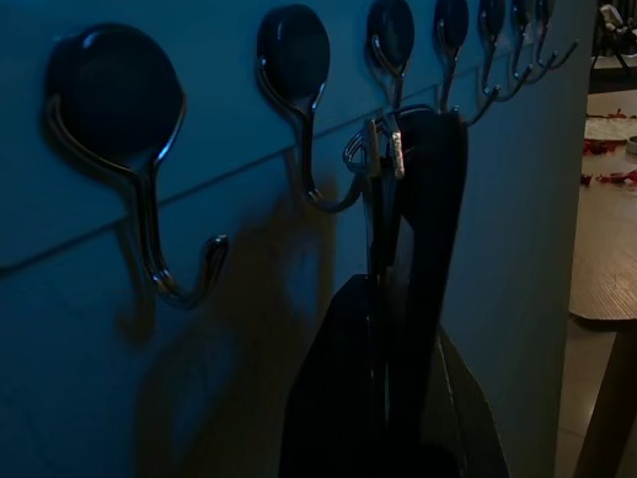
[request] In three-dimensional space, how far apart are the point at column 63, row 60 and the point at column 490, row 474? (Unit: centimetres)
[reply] I get 8.1 cm.
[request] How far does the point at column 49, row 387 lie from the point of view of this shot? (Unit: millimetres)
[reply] Estimated at 81 mm.
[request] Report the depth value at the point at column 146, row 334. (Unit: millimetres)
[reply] Estimated at 93 mm.
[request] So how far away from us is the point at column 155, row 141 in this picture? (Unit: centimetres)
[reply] Roughly 8.0 cm.
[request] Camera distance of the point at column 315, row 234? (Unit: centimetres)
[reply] Depth: 13.0 cm.
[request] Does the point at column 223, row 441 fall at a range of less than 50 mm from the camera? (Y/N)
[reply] N
